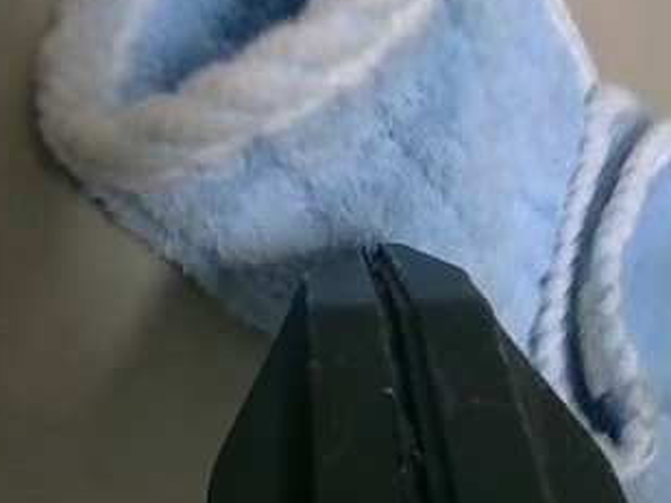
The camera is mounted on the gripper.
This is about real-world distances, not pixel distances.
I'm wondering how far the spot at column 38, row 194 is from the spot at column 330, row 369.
3.4 cm

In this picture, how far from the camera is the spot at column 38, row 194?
8.2 cm

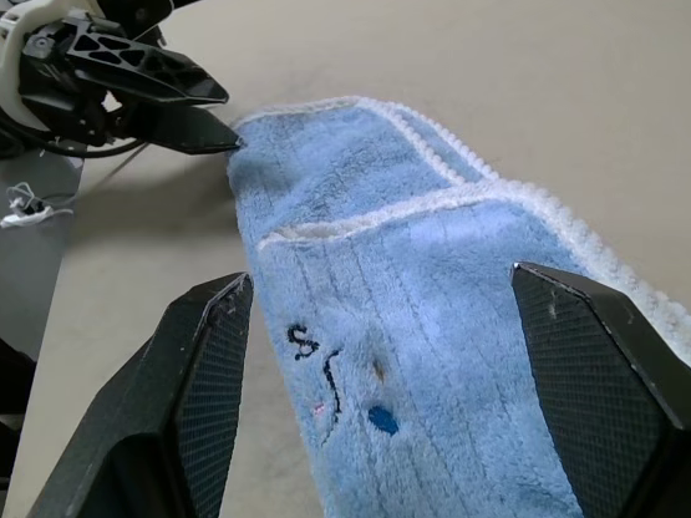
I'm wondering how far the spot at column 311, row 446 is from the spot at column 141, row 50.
18.9 cm

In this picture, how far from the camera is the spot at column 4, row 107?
23.9 cm

